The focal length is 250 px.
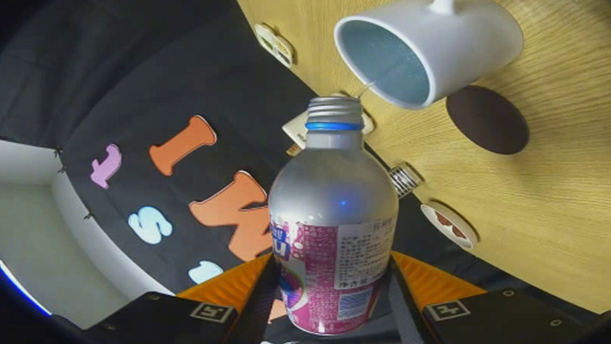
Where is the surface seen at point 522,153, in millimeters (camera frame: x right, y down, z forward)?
(212, -20, 180)

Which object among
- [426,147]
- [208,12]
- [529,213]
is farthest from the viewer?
[208,12]

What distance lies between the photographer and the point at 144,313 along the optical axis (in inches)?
2.59

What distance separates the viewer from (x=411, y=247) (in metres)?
1.00

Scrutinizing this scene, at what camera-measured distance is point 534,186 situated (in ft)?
0.62

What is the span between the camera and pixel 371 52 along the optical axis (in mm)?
152

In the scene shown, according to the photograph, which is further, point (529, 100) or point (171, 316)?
point (529, 100)

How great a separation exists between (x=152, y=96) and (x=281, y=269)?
0.99 meters

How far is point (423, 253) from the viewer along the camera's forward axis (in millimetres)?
1006

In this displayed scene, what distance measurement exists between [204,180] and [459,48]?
949 mm

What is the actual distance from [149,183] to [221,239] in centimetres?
40.0

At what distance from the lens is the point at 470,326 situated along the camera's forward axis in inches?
2.17

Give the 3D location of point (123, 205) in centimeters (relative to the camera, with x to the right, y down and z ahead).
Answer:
(-82.4, 17.3, 92.0)

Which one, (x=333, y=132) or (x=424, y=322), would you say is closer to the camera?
(x=424, y=322)

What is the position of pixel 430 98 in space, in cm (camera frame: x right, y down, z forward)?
(6.6, -4.5, 11.8)

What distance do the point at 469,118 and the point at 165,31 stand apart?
3.330ft

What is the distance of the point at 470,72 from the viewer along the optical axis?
0.10m

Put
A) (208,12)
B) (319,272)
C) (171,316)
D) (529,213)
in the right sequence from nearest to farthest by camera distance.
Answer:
(171,316)
(319,272)
(529,213)
(208,12)

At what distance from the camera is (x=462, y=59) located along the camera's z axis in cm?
9.8

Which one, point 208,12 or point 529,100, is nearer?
point 529,100

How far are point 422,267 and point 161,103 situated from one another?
1.01 m

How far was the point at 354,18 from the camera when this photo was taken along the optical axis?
0.11 m

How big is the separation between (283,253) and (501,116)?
0.22 metres
